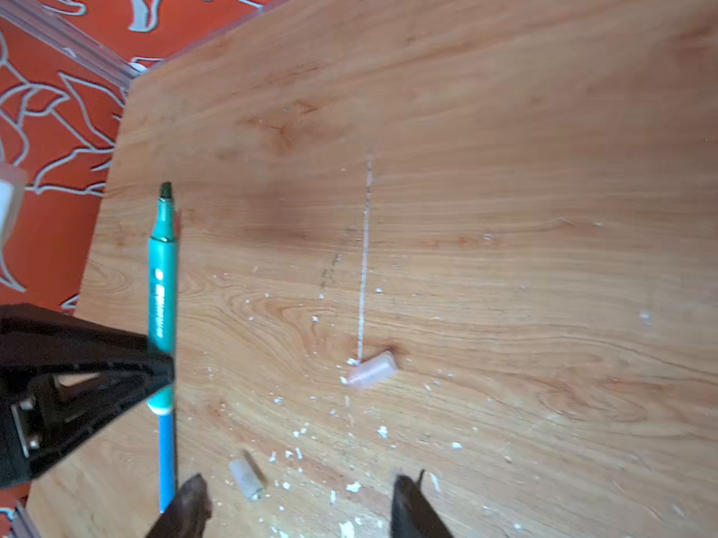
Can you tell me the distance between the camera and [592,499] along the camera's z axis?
218 mm

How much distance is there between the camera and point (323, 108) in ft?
1.243

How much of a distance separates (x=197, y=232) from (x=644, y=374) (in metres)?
0.419

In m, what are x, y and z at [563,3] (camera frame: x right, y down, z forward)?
(0.130, -0.163, 0.283)

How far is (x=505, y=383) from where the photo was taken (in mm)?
249

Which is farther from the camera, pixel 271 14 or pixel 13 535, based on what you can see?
pixel 13 535

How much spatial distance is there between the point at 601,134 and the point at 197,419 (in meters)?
0.399

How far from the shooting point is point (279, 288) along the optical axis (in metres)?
0.359

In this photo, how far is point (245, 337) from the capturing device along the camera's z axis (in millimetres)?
369

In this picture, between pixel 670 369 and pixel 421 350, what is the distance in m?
0.125

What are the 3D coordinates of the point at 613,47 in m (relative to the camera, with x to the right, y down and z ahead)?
(0.148, -0.123, 0.262)

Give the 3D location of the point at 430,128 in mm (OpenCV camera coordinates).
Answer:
(52, -101, 314)

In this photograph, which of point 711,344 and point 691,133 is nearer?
point 711,344

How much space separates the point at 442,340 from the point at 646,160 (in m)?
0.145

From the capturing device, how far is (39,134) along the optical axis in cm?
57.4

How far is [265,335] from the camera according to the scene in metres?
0.357

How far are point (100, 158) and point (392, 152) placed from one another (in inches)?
24.13

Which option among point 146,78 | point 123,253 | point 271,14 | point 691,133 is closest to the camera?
point 691,133

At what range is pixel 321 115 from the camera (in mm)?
380

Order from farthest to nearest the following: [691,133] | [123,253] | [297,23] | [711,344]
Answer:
[123,253]
[297,23]
[691,133]
[711,344]

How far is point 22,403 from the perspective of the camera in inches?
6.05

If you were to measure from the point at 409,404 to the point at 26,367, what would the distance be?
22.3 cm
